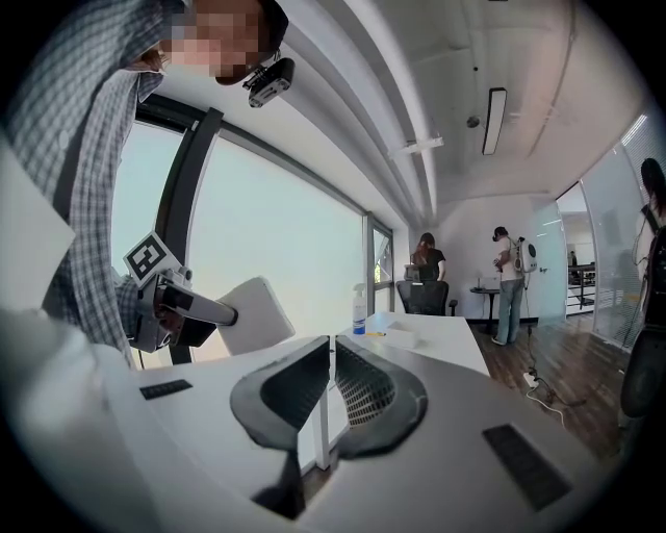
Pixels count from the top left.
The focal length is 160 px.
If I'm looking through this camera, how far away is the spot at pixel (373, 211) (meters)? roughly 1.804 meters
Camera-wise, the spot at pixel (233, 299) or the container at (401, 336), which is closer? the spot at pixel (233, 299)
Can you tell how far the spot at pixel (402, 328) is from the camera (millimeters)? roughly 660 millimeters
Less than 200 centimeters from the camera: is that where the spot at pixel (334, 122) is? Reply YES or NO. YES
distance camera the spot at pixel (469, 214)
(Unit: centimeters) roughly 252.4 centimeters
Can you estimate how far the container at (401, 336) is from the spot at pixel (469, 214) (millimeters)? roughly 3398 millimeters
